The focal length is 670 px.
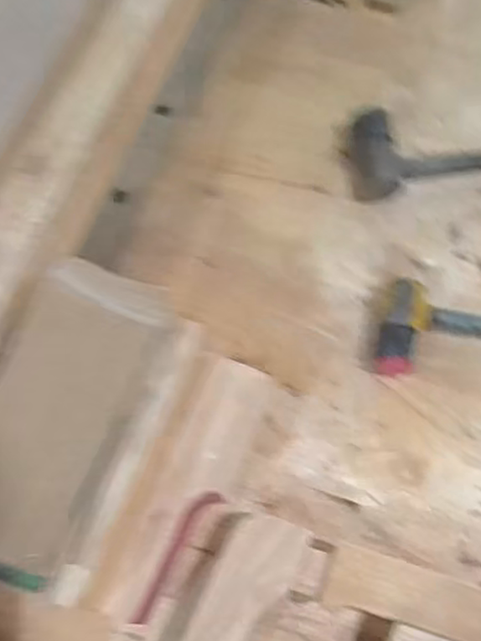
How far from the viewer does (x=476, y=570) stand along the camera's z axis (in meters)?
0.574

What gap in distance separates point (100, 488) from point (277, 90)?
528mm

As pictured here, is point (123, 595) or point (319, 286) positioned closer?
point (123, 595)

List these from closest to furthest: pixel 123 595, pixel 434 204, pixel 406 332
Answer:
pixel 123 595 → pixel 406 332 → pixel 434 204

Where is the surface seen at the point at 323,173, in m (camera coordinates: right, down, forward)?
(0.095, -0.157, 0.763)

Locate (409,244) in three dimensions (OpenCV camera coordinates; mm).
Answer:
(182, -79, 719)

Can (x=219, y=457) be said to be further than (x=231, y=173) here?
No

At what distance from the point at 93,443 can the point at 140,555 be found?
10.2 cm

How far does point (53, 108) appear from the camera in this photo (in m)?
0.641

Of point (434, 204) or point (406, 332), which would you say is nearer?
point (406, 332)

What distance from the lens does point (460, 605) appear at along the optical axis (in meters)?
0.507

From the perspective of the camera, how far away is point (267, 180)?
0.767m

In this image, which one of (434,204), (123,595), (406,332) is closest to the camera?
(123,595)

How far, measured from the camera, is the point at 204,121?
2.661 ft

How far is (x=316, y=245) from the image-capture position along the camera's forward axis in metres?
0.719

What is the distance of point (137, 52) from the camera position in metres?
0.666

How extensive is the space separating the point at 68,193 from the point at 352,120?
331 millimetres

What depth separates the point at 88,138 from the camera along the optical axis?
24.82 inches

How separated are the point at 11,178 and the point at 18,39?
0.148 metres

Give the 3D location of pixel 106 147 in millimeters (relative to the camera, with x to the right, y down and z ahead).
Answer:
(-116, -149, 644)

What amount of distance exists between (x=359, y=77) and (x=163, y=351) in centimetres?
45.5

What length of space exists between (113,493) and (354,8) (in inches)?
25.31

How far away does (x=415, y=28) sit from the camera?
0.840 m
